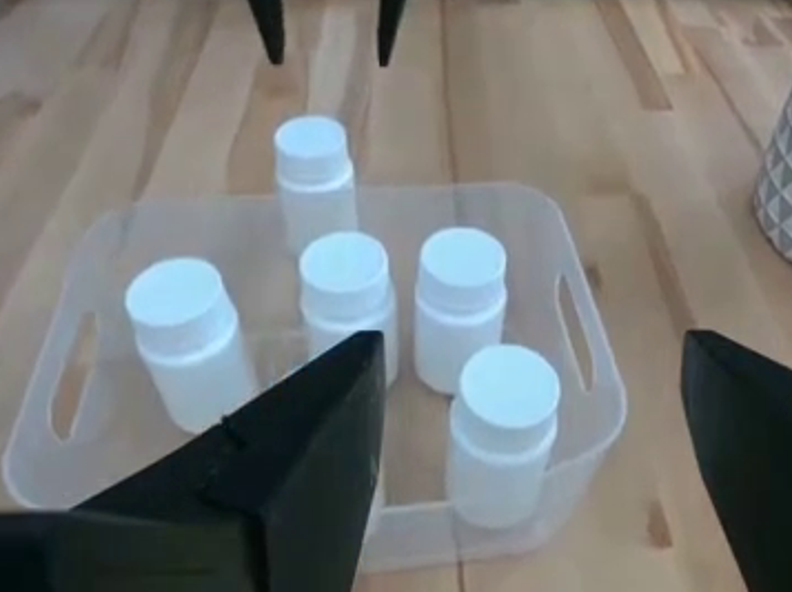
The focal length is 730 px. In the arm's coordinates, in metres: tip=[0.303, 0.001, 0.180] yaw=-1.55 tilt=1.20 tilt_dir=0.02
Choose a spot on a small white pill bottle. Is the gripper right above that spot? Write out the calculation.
Small white pill bottle: pixel (458, 324)
Spot straight below the gripper: below the image
Offset right in the image ≈ -0.019 m
Offset up in the image ≈ 0.130 m
Image right, in the arm's axes = (cos(yaw), sin(yaw)) = (cos(-1.55), sin(-1.55)) = (0.021, -1.000)
Image up, in the arm's axes = (-sin(yaw), cos(yaw)) = (1.000, 0.021)
Move = offset right × image right + offset up × image up = -0.019 × (0.021, -1.000) + 0.130 × (1.000, 0.021) = (0.130, 0.022) m
Target = tip + move = (0.303, 0.001) + (0.130, 0.022) = (0.433, 0.023) m
Length of the move = √(0.130² + 0.022²) = 0.132 m
Lined up (within 0.02 m)? 0.132 ≥ 0.02, so no
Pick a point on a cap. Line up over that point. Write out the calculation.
Cap: pixel (183, 315)
Spot straight below the gripper: below the image
Offset right in the image ≈ -0.122 m
Offset up in the image ≈ 0.115 m
Image right, in the arm's axes = (cos(yaw), sin(yaw)) = (cos(-1.55), sin(-1.55)) = (0.021, -1.000)
Image up, in the arm's axes = (-sin(yaw), cos(yaw)) = (1.000, 0.021)
Move = offset right × image right + offset up × image up = -0.122 × (0.021, -1.000) + 0.115 × (1.000, 0.021) = (0.112, 0.124) m
Target = tip + move = (0.303, 0.001) + (0.112, 0.124) = (0.415, 0.125) m
Length of the move = √(0.112² + 0.124²) = 0.167 m
Lined up to begin with (within 0.02 m)? 0.167 ≥ 0.02, so no
